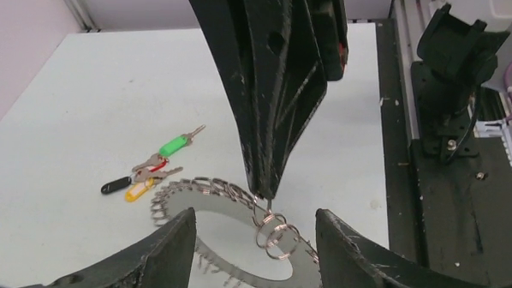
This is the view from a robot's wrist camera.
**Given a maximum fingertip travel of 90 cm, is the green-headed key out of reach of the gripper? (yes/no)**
No

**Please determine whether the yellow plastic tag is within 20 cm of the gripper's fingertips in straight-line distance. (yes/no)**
No

